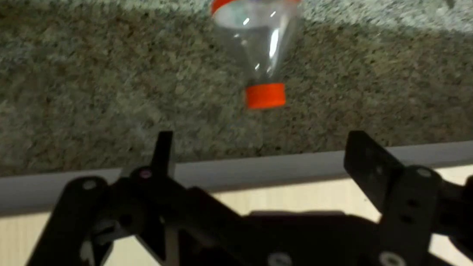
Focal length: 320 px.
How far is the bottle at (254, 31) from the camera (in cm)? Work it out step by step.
Real size ~ 6.1 cm
Edges: (217, 31), (295, 31)
Apparent size = 295 - 217 = 78 px
Distance = focal length * real size / apparent size = 320 * 6.1 / 78 = 25.0 cm
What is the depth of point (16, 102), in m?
0.47
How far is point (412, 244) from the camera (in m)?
0.07
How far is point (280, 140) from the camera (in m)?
0.60
